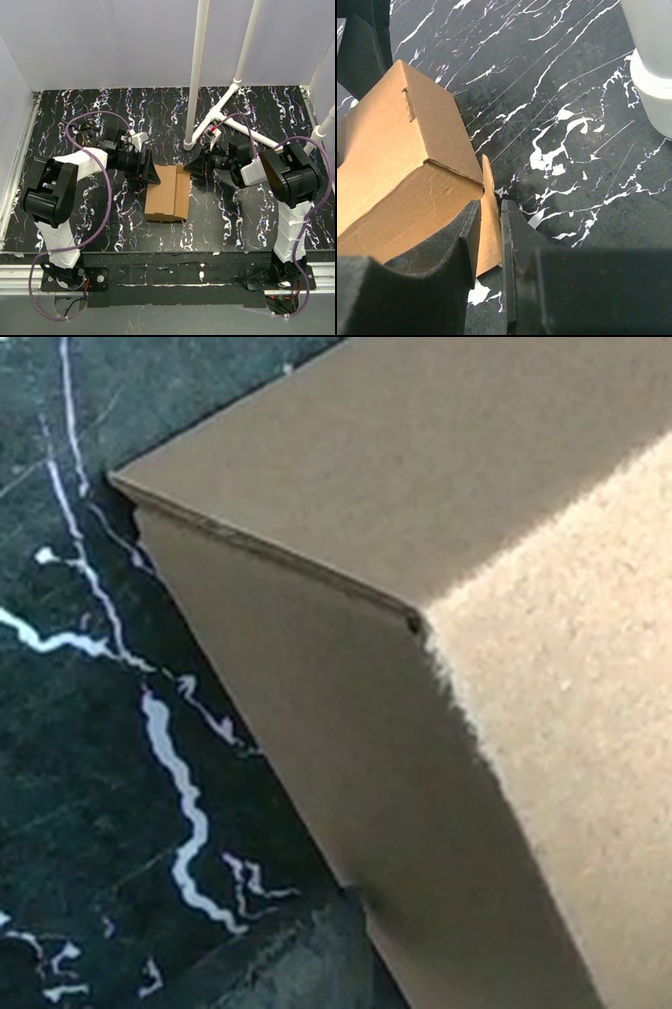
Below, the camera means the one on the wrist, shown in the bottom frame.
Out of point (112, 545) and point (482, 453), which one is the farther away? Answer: Point (112, 545)
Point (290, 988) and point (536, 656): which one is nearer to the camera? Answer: Point (536, 656)
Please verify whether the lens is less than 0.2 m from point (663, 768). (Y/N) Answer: Y
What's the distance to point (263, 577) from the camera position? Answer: About 0.114 m
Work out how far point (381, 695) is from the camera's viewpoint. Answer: About 0.108 m
